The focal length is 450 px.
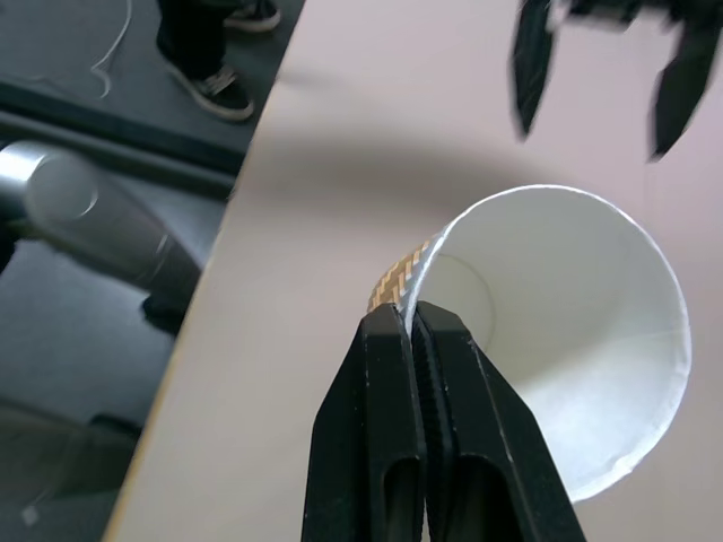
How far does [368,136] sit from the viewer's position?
0.390 m

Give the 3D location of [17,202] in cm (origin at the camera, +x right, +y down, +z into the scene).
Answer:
(-29.2, -5.9, 37.9)

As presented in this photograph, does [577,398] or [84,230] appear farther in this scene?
[84,230]

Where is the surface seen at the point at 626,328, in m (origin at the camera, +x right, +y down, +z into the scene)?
(0.066, 0.014, 0.107)

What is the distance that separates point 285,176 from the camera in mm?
358

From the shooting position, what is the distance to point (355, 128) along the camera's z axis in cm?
38.9

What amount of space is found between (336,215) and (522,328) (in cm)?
23.4

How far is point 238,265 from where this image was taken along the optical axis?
12.93 inches

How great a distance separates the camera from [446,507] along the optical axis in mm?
60

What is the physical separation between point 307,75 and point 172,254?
27.7cm

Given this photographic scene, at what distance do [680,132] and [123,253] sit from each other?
48.1 cm

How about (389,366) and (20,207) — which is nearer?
(389,366)

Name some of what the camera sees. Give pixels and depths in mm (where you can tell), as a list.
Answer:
- paper cup [565, 339]: 124 mm
- dark floor [69, 339]

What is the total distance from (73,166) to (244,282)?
0.750 ft

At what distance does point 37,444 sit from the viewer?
0.403 m

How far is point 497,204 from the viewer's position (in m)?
0.100

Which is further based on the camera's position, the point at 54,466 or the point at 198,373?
the point at 54,466

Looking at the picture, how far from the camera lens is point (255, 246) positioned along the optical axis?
336 millimetres
